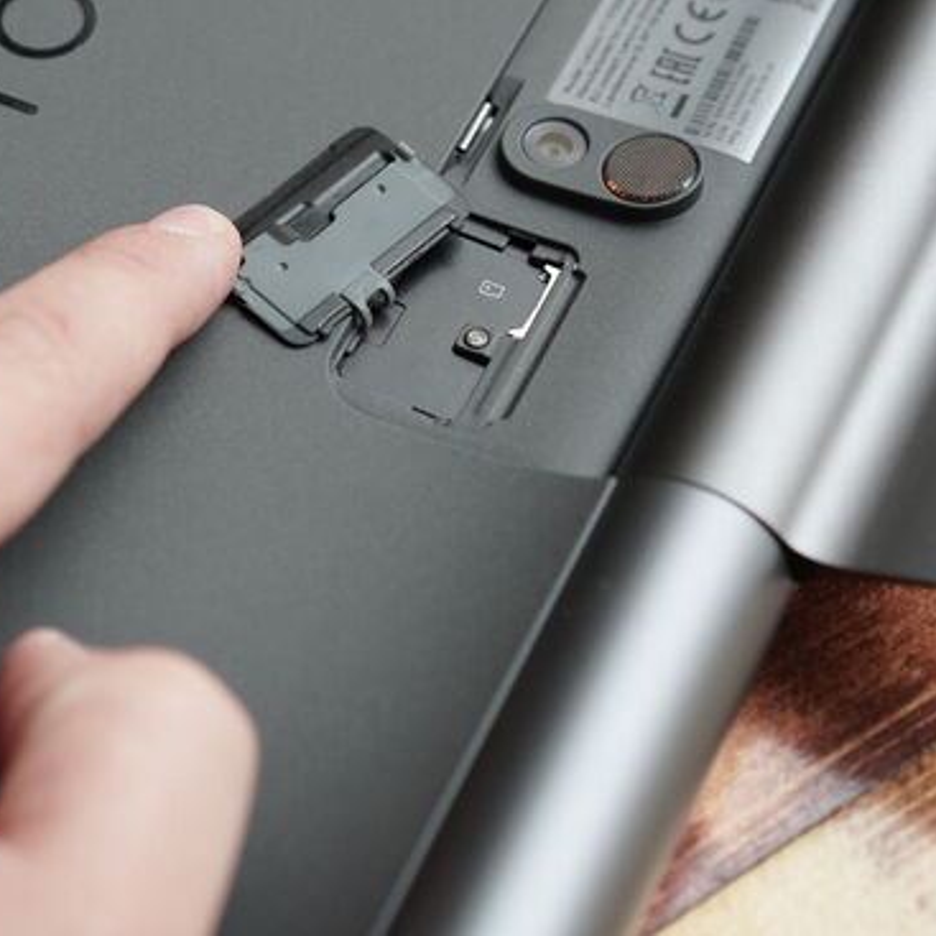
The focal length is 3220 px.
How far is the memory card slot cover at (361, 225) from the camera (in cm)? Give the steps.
Endpoints: (408, 149), (260, 325)
True span ≈ 2.7 cm
Span in the image = √((408 - 260)² + (325 - 149)²) = 230 px
Distance = focal length × true span / span in the image = 3220 × 2.7 / 230 = 37.8 cm
